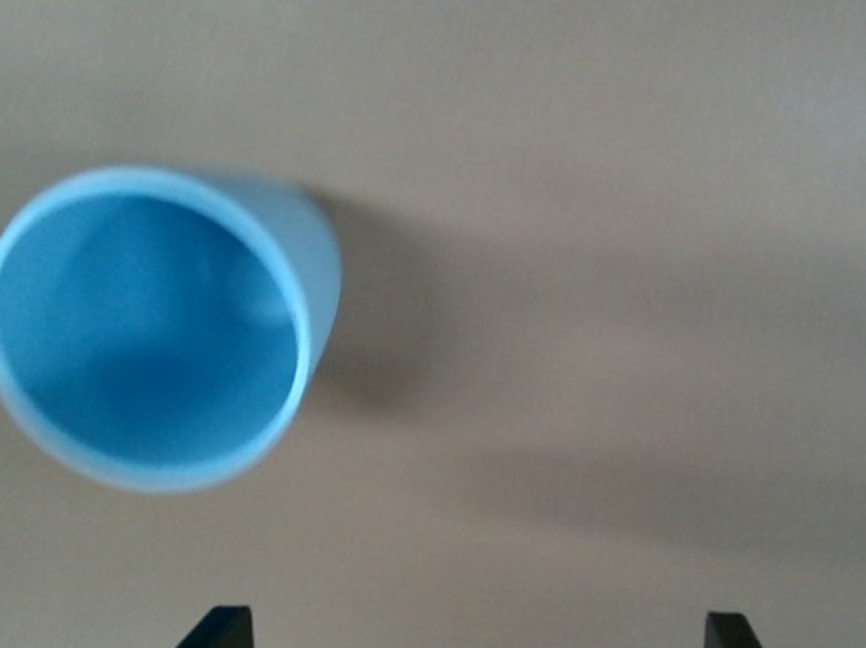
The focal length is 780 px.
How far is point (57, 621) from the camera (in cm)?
32.3
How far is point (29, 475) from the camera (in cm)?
30.3
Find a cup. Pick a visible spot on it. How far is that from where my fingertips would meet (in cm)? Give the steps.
Where the fingertips would meet: at (486, 628), depth ≈ 16.4 cm
Cup: at (157, 315), depth ≈ 26.0 cm
Forward = object depth − fingertip depth = 26.0 − 16.4 = 9.6 cm
Right of the fingertips ≈ -11.8 cm
Down from the fingertips ≈ -7.1 cm
Total distance = √(forward² + right² + down²) = √(9.6² + (-11.8)² + (-7.1)²) = 16.8 cm
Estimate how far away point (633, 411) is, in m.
0.310
